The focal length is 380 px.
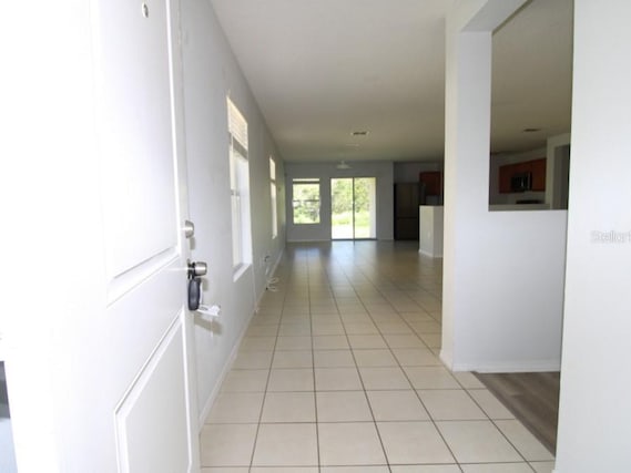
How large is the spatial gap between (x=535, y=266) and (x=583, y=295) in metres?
1.40

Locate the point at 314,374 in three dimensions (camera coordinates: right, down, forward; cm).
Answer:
(-1, 98, 266)

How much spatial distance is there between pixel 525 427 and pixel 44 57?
99.0 inches

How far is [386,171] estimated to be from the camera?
12.1 m

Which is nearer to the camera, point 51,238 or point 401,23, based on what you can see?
point 51,238

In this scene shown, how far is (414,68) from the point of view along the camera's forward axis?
374cm

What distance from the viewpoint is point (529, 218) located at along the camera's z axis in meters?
2.64

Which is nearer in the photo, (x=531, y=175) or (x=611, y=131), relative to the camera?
(x=611, y=131)

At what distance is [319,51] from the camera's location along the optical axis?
10.7 ft

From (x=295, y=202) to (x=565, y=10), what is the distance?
31.6ft

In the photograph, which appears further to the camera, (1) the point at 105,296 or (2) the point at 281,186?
(2) the point at 281,186

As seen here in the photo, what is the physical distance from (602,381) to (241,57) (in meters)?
3.36

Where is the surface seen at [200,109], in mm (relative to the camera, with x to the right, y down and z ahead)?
(-674, -744, 2171)

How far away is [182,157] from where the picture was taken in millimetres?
1141

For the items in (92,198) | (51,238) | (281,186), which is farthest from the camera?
(281,186)

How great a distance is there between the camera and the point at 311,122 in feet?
19.8

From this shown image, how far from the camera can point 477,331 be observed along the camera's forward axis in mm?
2695

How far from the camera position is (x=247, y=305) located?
3774mm

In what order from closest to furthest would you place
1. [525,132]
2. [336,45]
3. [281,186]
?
[336,45]
[525,132]
[281,186]

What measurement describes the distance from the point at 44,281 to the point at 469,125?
2.61m

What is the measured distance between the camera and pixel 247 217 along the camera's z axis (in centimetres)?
407

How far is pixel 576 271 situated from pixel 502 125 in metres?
6.41

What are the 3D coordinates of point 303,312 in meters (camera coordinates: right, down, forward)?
(-0.14, 0.85, 4.19)
